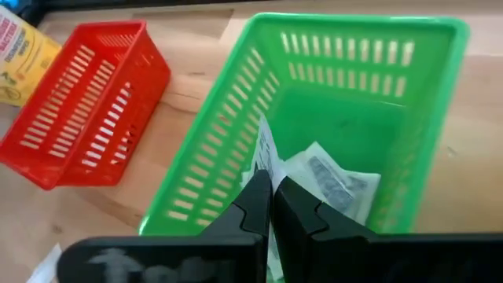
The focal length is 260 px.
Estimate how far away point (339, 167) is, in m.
0.148
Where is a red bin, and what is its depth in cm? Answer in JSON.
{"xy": [65, 133], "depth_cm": 26.7}
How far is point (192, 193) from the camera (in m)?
0.151
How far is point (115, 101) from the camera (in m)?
0.206
